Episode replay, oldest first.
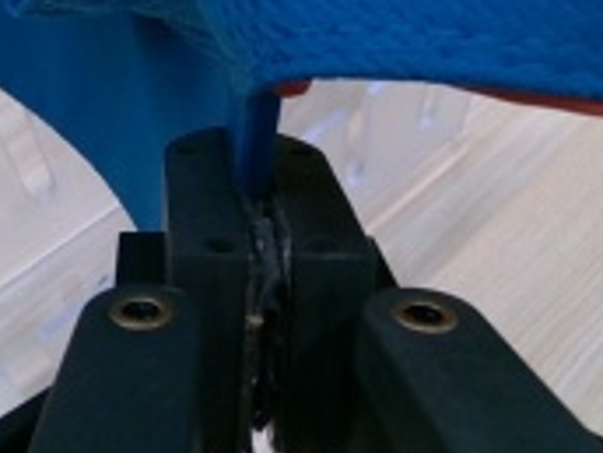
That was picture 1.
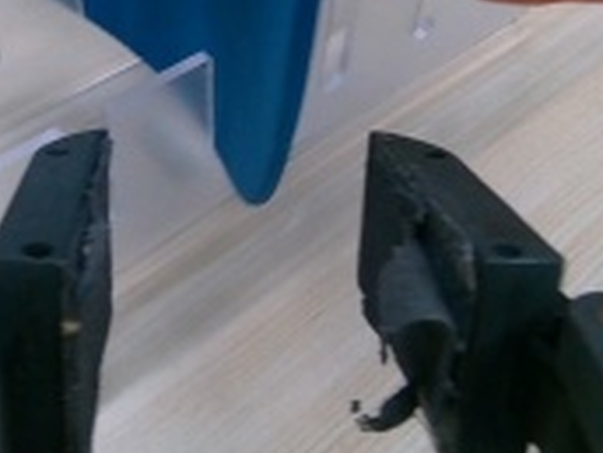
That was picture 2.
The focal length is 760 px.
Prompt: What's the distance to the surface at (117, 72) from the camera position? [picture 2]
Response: 24.5 cm

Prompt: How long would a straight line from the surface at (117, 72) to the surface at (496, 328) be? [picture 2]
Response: 19.1 cm

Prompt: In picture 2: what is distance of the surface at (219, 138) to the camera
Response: 18.6 cm

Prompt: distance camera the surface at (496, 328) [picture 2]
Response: 8.2 cm

